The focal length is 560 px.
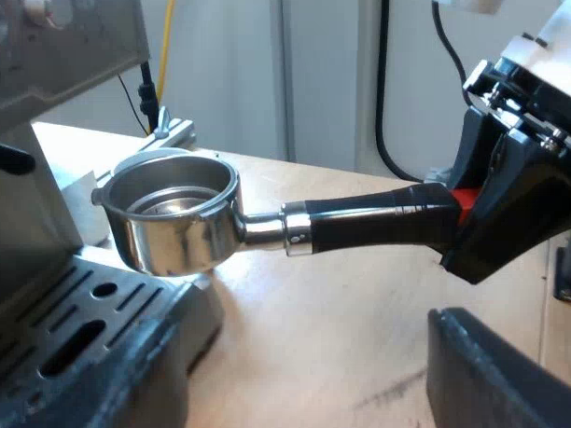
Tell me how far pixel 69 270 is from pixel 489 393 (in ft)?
1.360

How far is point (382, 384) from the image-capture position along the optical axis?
41.2 cm

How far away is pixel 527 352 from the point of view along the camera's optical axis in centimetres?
43.5

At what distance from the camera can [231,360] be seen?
17.27 inches

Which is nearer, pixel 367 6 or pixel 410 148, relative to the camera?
pixel 367 6

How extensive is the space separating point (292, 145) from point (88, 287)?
1.107 metres

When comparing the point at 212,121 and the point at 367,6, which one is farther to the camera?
the point at 212,121

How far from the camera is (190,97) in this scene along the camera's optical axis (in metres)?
1.526

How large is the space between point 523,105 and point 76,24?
21.7 cm

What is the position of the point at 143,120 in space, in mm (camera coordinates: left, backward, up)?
(301, -1212, 198)

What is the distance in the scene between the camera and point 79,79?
0.976 ft

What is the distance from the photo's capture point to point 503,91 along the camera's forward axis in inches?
9.95

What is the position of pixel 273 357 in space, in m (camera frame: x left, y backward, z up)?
(0.009, -0.439, -0.112)

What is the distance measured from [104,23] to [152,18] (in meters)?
1.173

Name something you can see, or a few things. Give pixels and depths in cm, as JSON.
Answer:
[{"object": "slotted drip tray", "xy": [89, 327], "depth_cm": 39.8}, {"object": "metal holder", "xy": [177, 214], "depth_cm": 23.4}, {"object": "espresso machine", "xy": [42, 297], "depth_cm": 42.3}]

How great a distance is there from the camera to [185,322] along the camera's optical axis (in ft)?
1.348

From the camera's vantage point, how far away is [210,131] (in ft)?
5.117

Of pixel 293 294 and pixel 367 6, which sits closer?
pixel 293 294
